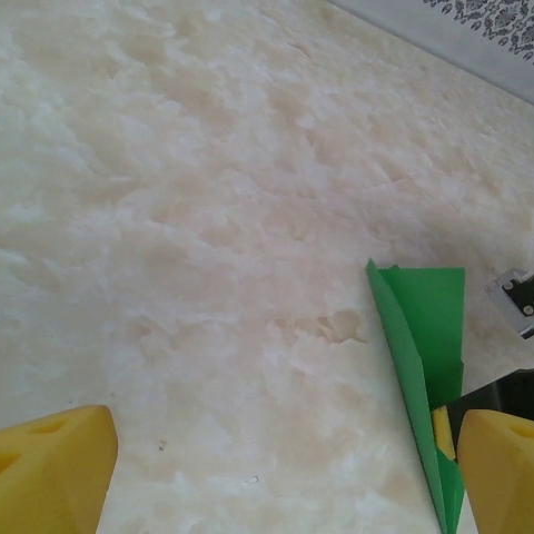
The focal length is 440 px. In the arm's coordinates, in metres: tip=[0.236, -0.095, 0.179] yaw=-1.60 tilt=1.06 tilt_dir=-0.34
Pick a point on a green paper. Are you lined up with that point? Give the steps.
Green paper: pixel (418, 300)
Where the gripper would land if lowered straight down: (127, 480)
Offset right in the image: about 0.195 m
Offset up in the image: about 0.137 m
Image right, in the arm's axes = (cos(yaw), sin(yaw)) = (cos(-1.60), sin(-1.60)) = (-0.029, -1.000)
Image up, in the arm's axes = (-sin(yaw), cos(yaw)) = (1.000, -0.029)
Move = offset right * image right + offset up * image up = 0.195 * (-0.029, -1.000) + 0.137 * (1.000, -0.029) = (0.131, -0.199) m
New position = tip + move = (0.236, -0.095) + (0.131, -0.199) = (0.367, -0.294) m
Length of the move = sqrt(0.131^2 + (-0.199)^2) = 0.238 m
Lined up (within 0.02 m)? 0.238 >= 0.02, so no
